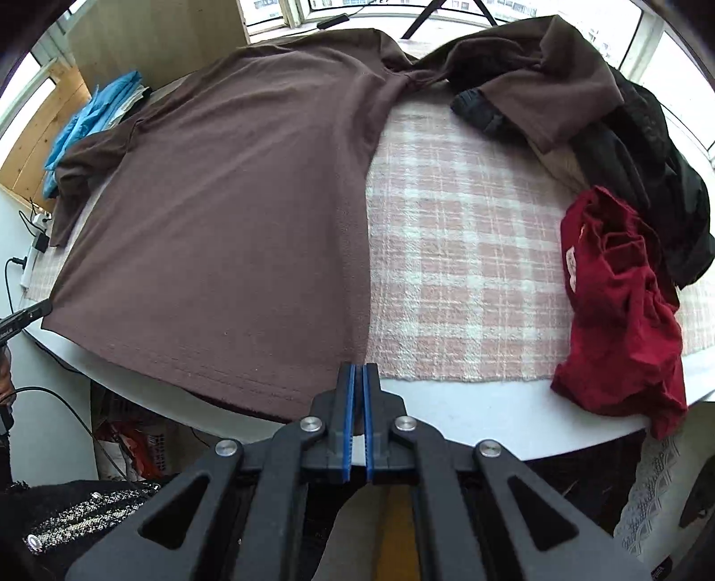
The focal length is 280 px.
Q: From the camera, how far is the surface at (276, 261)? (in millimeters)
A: The z-distance from the camera to the surface at (276, 261) is 203 millimeters.
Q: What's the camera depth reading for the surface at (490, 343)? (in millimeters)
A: The surface at (490, 343) has a depth from the camera of 181 millimeters.
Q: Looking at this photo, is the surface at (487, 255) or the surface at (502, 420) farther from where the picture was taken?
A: Checking the surface at (487, 255) against the surface at (502, 420), the farther from the camera turns out to be the surface at (487, 255).
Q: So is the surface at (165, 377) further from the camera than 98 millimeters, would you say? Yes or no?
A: yes
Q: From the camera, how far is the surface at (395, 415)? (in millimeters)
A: From the viewpoint of this photo, the surface at (395, 415) is 88 millimeters away.
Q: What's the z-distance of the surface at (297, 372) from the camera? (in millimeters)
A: The photo places the surface at (297, 372) at a depth of 177 millimeters.
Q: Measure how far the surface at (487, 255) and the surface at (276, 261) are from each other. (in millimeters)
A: The surface at (487, 255) and the surface at (276, 261) sit about 164 millimeters from each other.
